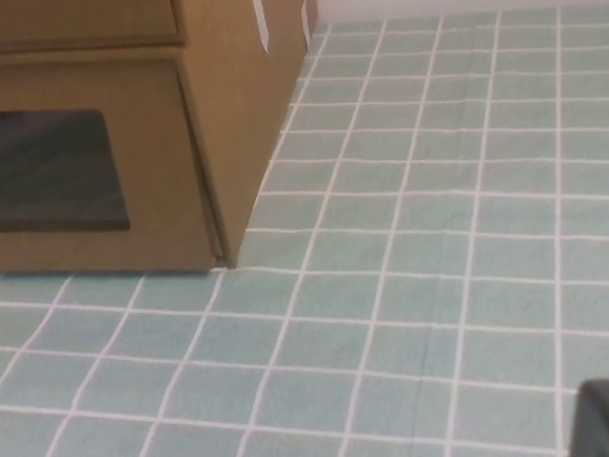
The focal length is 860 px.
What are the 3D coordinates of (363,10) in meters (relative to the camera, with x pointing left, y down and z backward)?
(-0.053, -0.194, -0.786)

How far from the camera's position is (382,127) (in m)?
0.634

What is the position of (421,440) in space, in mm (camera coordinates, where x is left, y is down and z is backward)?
(-54, 99, -398)

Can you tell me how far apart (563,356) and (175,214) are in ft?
0.739

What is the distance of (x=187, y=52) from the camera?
438 millimetres

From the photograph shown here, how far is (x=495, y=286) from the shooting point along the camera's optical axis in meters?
0.479

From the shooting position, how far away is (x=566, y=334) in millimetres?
442

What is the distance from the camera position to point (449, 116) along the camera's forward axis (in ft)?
2.084

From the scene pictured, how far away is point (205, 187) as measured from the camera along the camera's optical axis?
48.7 centimetres

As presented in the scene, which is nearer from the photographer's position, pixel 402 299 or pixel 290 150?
pixel 402 299

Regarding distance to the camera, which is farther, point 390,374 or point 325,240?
point 325,240

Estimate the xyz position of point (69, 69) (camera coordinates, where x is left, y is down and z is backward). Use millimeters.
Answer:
(121, -82, -453)

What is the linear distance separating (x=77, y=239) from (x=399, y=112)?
0.262m

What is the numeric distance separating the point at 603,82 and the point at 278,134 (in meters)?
0.242

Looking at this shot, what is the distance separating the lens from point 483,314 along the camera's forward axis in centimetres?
46.2

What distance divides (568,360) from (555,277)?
0.212 ft

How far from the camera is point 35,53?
17.75 inches

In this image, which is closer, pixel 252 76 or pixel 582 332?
pixel 582 332

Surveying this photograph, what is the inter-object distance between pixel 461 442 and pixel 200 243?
0.638 feet

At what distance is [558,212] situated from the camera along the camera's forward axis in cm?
52.6

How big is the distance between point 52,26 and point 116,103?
0.158ft
